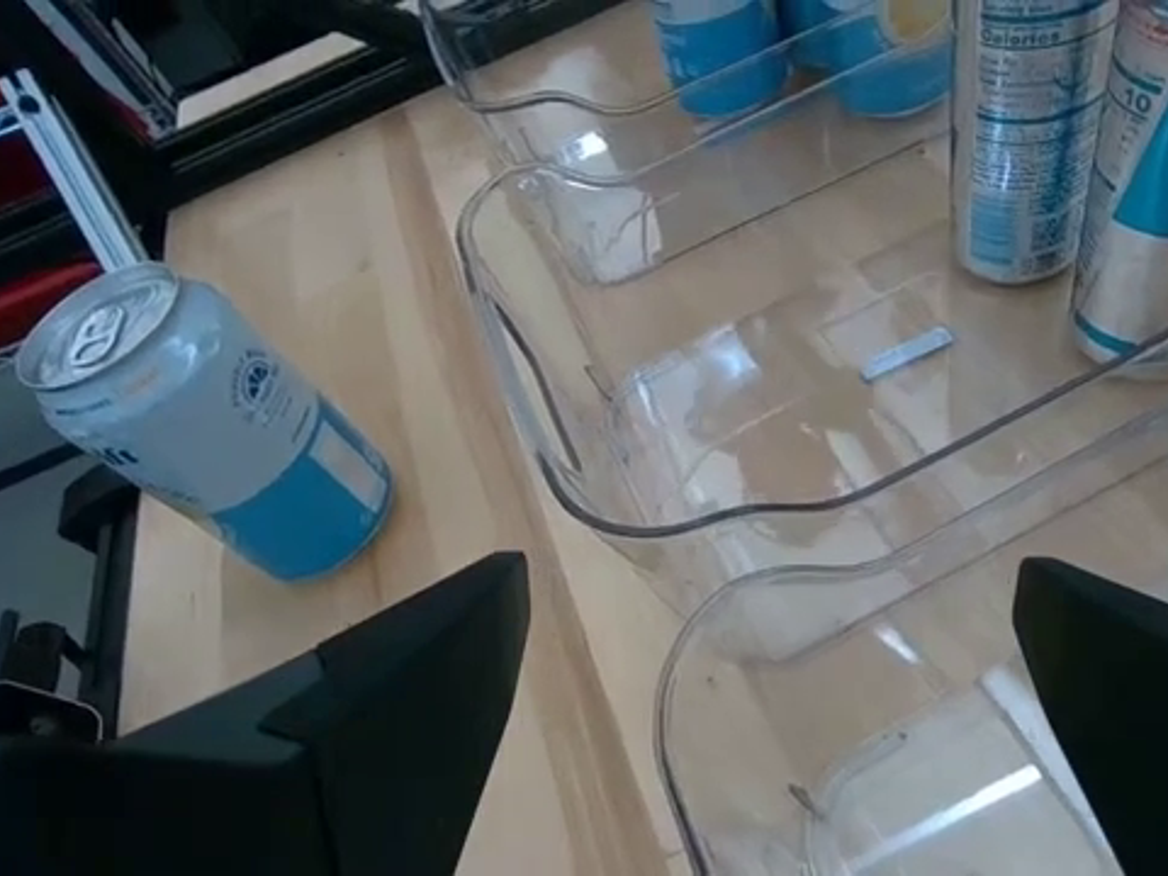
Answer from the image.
Q1. Jaw opening for the blue-tabbed soda can at pixel (154, 375)? Reply in plain English.
A1. That'd be about 0.06 m.

Q2. Compute the depth of the blue-tabbed soda can at pixel (154, 375) in camera coordinates. Reply in plain English.
A2. Maybe 0.24 m.

